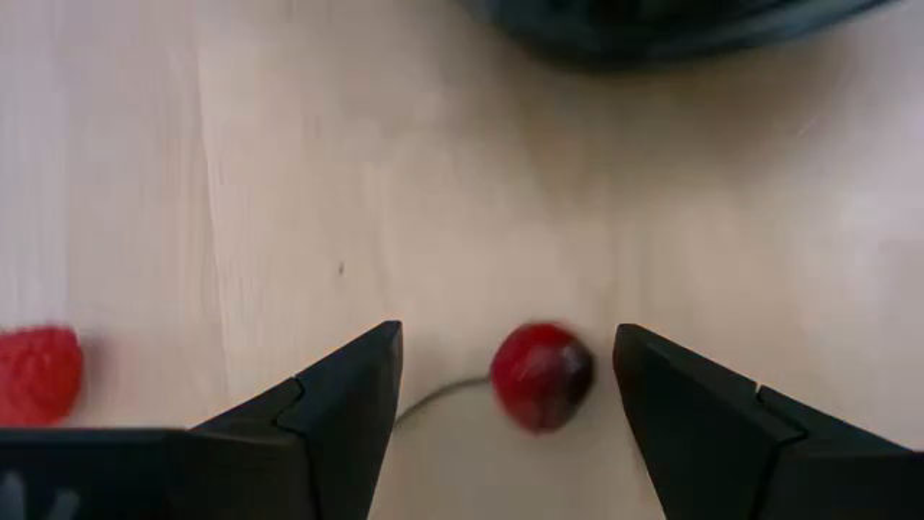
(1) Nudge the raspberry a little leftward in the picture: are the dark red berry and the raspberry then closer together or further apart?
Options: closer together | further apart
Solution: further apart
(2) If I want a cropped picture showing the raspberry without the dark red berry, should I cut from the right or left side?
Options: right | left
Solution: right
